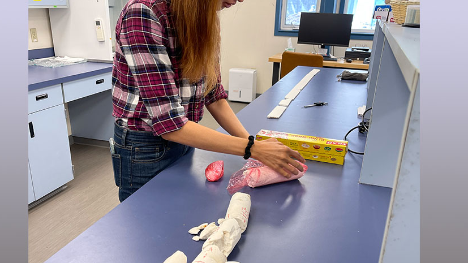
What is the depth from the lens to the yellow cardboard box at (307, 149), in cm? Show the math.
Edge pixels: (256, 139), (347, 151)
True size across the view ≈ 36.3 cm
Apparent size = √((347 − 256)² + (151 − 139)²) = 92 px
Focal length ≈ 350 px
Depth = focal length × true size ÷ apparent size = 350 × 36.3 ÷ 92 = 138.1 cm
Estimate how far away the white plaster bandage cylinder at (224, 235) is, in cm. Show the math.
Edge pixels: (225, 219), (203, 249)
True size across the view ≈ 9.1 cm
Apparent size = √((225 − 203)² + (249 − 219)²) = 37 px
Depth = focal length × true size ÷ apparent size = 350 × 9.1 ÷ 37 = 86.1 cm
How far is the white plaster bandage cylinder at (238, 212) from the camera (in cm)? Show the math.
Edge pixels: (250, 196), (240, 229)
True size across the view ≈ 9.4 cm
Apparent size = √((250 − 240)² + (229 − 196)²) = 34 px
Depth = focal length × true size ÷ apparent size = 350 × 9.4 ÷ 34 = 96.8 cm
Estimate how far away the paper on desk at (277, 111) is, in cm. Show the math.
Edge pixels: (267, 117), (287, 107)
True size across the view ≈ 12.4 cm
Apparent size = √((287 − 267)² + (117 − 107)²) = 22 px
Depth = focal length × true size ÷ apparent size = 350 × 12.4 ÷ 22 = 197.3 cm
